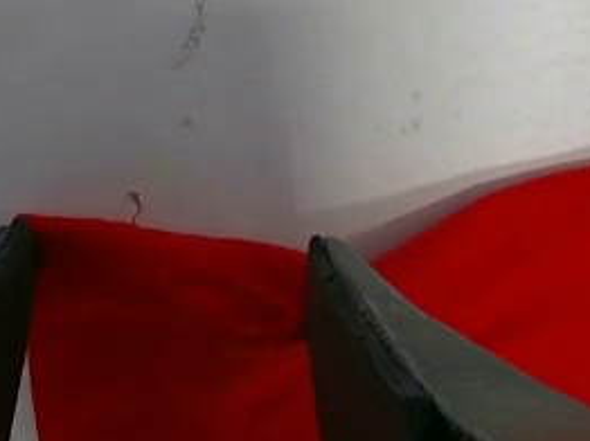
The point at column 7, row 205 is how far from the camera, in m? ~0.149 meters
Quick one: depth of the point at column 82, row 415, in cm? ~16.7 centimeters
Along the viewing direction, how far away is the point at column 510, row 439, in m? ~0.071 meters
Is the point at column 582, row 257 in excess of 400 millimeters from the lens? no
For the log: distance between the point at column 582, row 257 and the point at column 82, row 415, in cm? ~10.6 centimeters
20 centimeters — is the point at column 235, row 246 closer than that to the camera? yes
